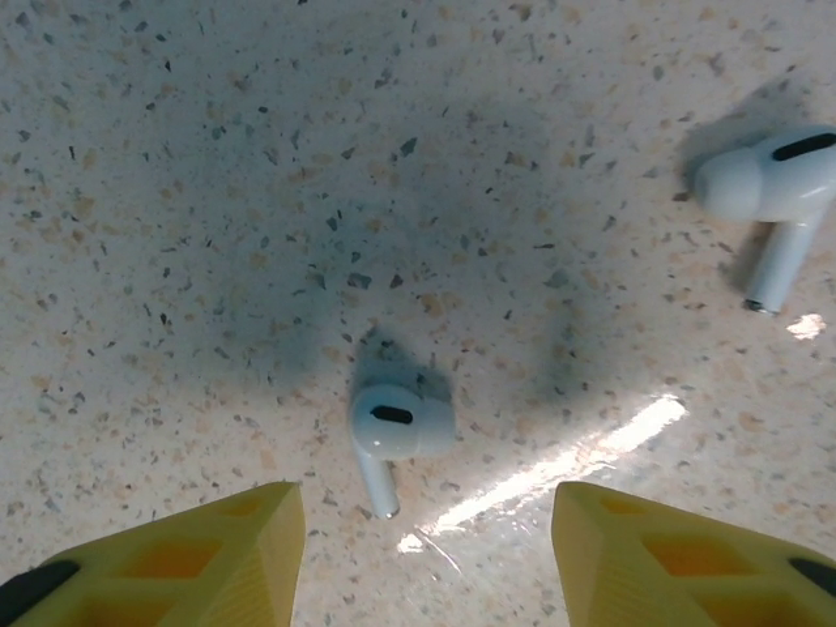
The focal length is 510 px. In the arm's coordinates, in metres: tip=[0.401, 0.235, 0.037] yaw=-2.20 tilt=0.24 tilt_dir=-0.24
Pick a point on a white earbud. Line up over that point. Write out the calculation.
White earbud: pixel (396, 425)
Spot straight below the gripper: (436, 447)
Gap right in the image ≈ -0.007 m
Gap up in the image ≈ 0.012 m
Image right, in the arm's axes = (cos(yaw), sin(yaw)) = (cos(-2.20), sin(-2.20)) = (-0.589, -0.808)
Image up, in the arm's axes = (-sin(yaw), cos(yaw)) = (0.808, -0.589)
Move = gap right · image right + gap up · image up = -0.007 · (-0.589, -0.808) + 0.012 · (0.808, -0.589) = (0.014, -0.001) m
Goal = tip + move = (0.401, 0.235) + (0.014, -0.001) = (0.415, 0.234) m
Length of the move = √(0.014² + (-0.001)²) = 0.014 m
Already lined up (within 0.02 m)? 0.014 < 0.02, so yes
